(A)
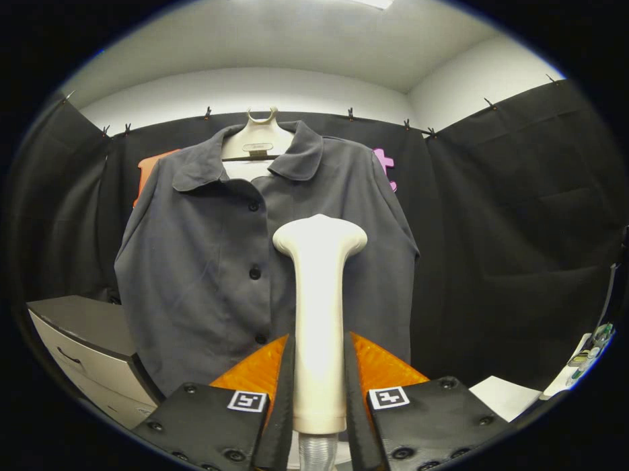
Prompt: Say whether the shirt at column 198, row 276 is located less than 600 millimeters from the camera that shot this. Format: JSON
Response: {"value": true}

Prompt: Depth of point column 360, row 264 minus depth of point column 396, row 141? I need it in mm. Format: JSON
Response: {"value_mm": -893}

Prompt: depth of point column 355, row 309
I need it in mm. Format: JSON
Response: {"value_mm": 271}

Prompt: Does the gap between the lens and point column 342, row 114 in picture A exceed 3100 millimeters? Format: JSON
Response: {"value": false}

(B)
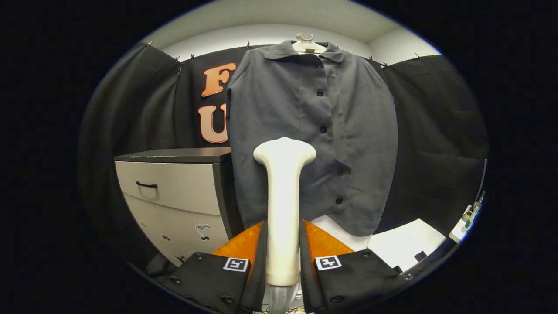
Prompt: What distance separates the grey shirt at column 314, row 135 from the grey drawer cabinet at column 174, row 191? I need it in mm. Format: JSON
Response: {"value_mm": 401}

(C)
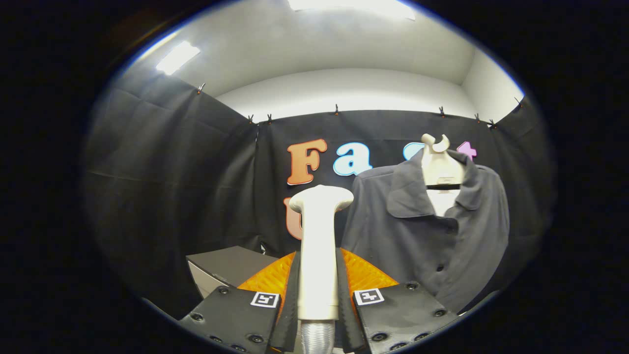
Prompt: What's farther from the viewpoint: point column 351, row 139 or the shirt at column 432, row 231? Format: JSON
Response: {"value": "point column 351, row 139"}

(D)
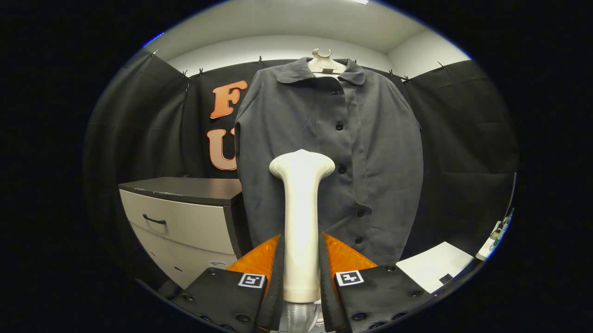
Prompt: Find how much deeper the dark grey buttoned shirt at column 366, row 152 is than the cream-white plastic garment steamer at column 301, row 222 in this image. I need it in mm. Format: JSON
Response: {"value_mm": 159}

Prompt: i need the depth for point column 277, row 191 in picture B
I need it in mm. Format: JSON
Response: {"value_mm": 155}

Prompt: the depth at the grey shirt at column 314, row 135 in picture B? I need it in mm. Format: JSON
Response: {"value_mm": 296}

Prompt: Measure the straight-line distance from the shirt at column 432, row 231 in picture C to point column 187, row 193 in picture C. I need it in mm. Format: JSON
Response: {"value_mm": 1021}

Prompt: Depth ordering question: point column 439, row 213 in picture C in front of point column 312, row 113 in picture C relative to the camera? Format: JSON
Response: {"value": true}

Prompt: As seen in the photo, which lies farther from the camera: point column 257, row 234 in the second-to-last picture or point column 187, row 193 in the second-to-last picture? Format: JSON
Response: {"value": "point column 257, row 234 in the second-to-last picture"}

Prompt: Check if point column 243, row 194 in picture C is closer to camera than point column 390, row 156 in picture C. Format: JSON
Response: {"value": false}

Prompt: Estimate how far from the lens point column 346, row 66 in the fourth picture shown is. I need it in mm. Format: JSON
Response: {"value_mm": 328}

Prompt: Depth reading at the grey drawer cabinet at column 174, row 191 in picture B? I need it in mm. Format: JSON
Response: {"value_mm": 307}

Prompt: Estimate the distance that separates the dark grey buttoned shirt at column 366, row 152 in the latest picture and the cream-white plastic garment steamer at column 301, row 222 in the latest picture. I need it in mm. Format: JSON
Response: {"value_mm": 234}

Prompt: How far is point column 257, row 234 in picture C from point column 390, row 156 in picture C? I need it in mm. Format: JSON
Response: {"value_mm": 1092}

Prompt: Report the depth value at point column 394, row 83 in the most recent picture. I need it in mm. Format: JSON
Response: {"value_mm": 974}

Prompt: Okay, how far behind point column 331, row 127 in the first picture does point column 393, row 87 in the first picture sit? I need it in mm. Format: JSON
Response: {"value_mm": 788}

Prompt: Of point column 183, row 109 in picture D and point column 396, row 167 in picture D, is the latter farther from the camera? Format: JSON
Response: {"value": false}

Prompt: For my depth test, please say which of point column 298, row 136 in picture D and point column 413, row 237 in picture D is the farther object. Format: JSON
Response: {"value": "point column 413, row 237 in picture D"}

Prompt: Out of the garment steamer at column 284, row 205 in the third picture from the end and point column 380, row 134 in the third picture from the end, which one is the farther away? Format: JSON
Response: {"value": "point column 380, row 134 in the third picture from the end"}

